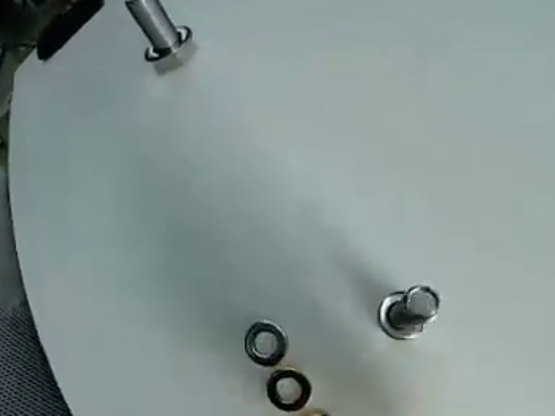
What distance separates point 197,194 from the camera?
0.571 feet

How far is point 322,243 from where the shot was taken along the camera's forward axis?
0.146 metres

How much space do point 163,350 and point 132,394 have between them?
33 millimetres

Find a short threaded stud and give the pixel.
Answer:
(411, 312)

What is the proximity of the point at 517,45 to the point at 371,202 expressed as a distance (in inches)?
6.39

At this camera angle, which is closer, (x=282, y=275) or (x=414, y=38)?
(x=282, y=275)

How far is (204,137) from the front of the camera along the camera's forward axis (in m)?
0.188

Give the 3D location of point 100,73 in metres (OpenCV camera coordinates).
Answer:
(-0.165, -0.128, 0.261)

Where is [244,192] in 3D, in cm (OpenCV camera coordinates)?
(-1.7, -0.8, 16.6)

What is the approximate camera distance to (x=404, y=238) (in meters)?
0.137

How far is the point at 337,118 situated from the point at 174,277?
4.51 inches

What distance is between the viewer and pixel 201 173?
7.03 inches

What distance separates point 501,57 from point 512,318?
16.1 cm

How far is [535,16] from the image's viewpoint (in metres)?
0.176

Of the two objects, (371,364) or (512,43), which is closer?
(371,364)

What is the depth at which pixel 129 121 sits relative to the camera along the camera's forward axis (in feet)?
0.708

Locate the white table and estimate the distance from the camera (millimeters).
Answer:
(449,86), 163 millimeters

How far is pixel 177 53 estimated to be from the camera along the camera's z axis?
0.213 m

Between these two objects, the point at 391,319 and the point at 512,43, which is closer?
the point at 391,319
